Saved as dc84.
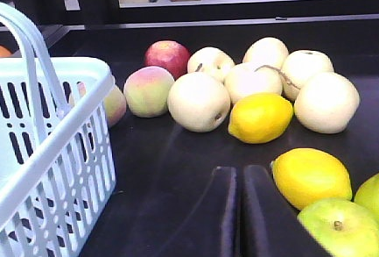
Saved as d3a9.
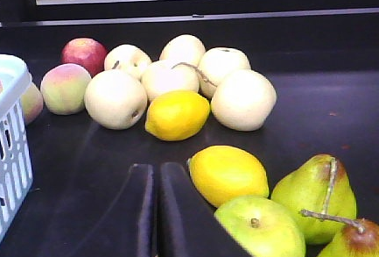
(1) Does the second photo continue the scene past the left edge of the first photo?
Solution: no
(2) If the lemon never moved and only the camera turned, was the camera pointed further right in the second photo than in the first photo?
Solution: yes
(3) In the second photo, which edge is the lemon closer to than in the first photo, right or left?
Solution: left
